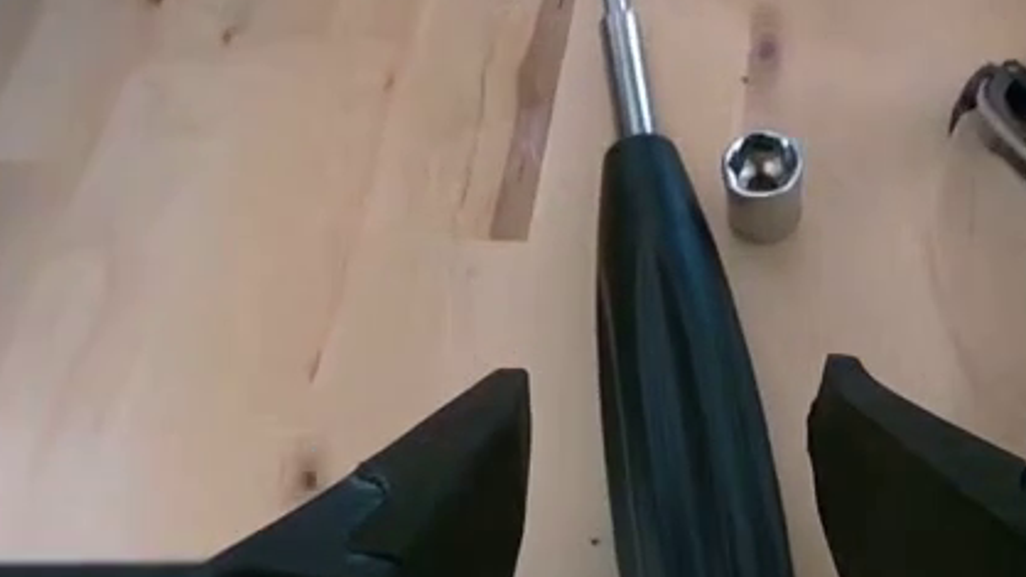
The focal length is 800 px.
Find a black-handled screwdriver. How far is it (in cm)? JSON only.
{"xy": [693, 475], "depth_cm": 13.1}
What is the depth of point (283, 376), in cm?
18.1
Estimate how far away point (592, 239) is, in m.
0.18
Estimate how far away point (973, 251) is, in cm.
16.2
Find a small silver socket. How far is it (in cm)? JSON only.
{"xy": [764, 158], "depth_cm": 16.1}
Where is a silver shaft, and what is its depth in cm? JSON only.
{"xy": [622, 28], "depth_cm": 20.0}
